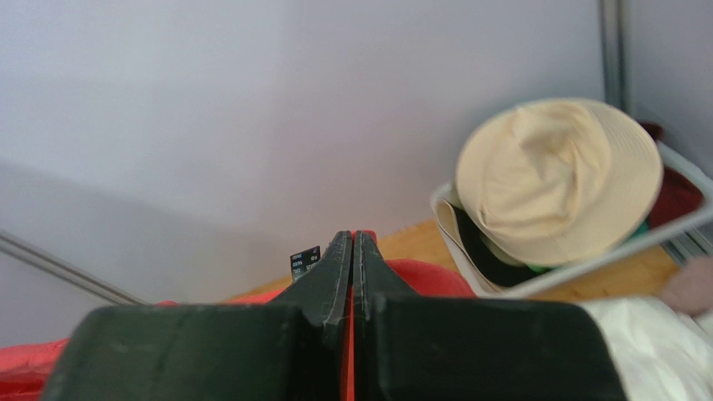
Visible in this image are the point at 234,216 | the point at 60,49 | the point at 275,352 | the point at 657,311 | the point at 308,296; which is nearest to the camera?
the point at 275,352

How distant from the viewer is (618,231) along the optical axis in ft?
1.55

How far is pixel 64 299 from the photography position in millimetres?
846

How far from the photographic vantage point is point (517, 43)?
548 millimetres

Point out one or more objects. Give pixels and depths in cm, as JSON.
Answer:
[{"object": "beige bucket hat", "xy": [556, 180], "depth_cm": 46.4}]

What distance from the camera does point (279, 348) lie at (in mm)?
34

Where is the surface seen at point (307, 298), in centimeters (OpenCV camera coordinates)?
(-1.0, 2.2, 8.1)

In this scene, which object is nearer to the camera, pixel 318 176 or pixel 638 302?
pixel 638 302

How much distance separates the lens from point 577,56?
0.57m

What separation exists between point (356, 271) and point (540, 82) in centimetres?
62.6

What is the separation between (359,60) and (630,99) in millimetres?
460

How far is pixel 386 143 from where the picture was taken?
66.6 cm

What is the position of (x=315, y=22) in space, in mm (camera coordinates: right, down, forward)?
(-53, -253, 512)

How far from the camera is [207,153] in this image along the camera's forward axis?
2.157 ft

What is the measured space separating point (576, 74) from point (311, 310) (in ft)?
2.24

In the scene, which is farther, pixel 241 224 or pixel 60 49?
pixel 241 224

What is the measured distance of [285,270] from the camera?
92.7 cm

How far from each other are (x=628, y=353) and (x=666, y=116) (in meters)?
0.35
